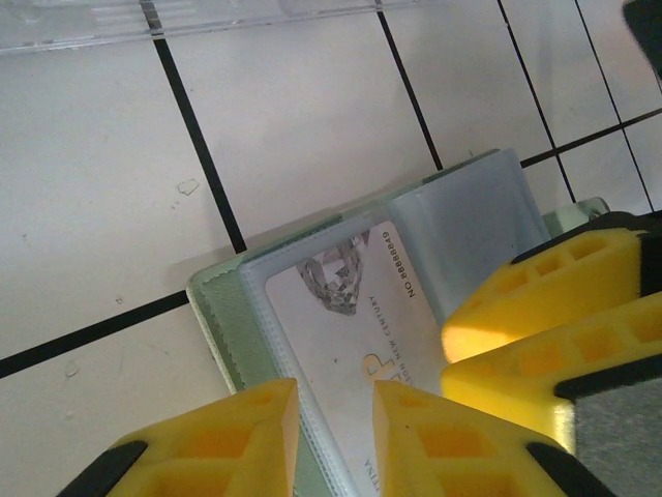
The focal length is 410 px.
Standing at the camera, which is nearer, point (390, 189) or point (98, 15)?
point (98, 15)

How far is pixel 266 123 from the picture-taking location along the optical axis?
0.14 meters

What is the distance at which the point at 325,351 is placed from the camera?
12.4 centimetres

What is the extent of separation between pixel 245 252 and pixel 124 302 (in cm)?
3.6

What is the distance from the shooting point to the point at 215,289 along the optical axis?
11.4 cm

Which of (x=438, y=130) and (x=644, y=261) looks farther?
(x=438, y=130)

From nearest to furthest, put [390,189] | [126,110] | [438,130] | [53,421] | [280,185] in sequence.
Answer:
[53,421] → [126,110] → [280,185] → [390,189] → [438,130]

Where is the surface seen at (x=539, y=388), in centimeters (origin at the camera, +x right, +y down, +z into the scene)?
(4.6, 3.0, 8.8)

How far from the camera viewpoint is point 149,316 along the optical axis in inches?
4.29

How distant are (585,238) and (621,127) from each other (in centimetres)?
22.1

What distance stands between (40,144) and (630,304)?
14.8 centimetres

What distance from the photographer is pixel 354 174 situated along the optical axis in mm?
154

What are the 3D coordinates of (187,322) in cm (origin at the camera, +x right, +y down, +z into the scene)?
(-3.9, 2.0, 11.4)

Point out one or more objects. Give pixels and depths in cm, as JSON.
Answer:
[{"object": "white VIP card", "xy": [341, 321], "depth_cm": 12.9}]

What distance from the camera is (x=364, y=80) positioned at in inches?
6.51

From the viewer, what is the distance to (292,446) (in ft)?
0.27

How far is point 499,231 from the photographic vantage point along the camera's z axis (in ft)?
0.56

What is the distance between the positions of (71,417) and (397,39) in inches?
7.17
